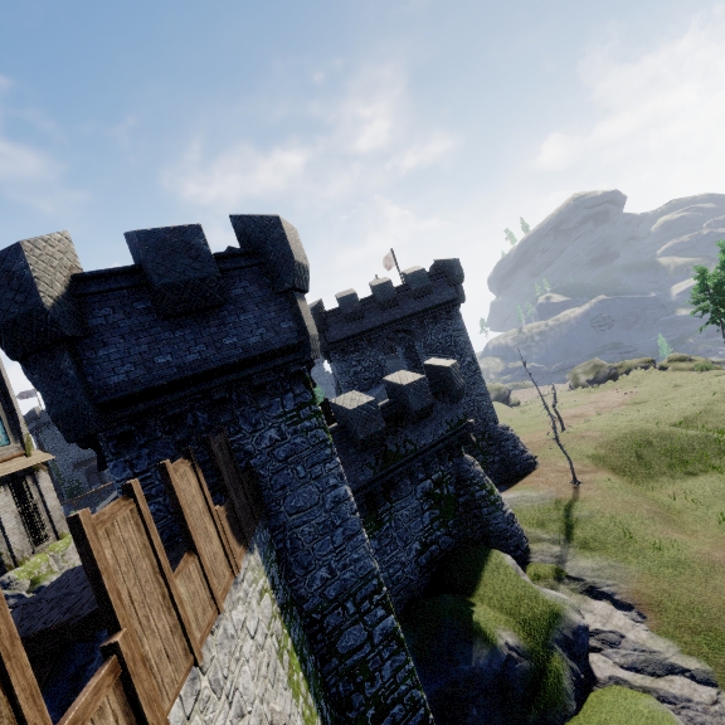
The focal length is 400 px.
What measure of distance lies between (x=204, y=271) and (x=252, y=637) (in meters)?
6.93

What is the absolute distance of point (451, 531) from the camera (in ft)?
62.8

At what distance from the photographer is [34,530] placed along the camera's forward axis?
26686 mm

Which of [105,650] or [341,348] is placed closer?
[105,650]

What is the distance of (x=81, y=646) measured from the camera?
27.7ft

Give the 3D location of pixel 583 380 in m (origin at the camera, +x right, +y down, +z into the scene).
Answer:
(39.67, 3.31, 74.22)

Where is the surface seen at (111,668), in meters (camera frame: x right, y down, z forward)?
(-2.06, 2.52, 3.21)

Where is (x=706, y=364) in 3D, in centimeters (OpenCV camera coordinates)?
(3997, 24, 4851)

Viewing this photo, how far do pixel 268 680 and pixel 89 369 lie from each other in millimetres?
6303

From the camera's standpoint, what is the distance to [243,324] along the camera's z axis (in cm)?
941

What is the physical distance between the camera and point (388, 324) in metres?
28.4

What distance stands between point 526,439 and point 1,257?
126ft

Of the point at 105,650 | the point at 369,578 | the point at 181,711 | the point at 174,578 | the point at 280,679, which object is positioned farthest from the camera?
the point at 369,578

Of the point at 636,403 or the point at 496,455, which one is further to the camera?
the point at 636,403

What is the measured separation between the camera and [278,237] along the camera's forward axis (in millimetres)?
9837

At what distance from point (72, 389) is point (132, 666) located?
5.64 metres

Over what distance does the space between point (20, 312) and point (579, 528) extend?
2294 centimetres

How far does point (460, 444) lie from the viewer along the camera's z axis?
2051 cm

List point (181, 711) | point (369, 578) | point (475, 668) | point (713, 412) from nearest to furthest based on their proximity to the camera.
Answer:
1. point (181, 711)
2. point (369, 578)
3. point (475, 668)
4. point (713, 412)

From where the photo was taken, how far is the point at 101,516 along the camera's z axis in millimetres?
3731

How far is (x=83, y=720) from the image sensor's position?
2.80 m

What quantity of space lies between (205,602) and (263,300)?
21.6 feet

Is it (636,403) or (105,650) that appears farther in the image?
(636,403)
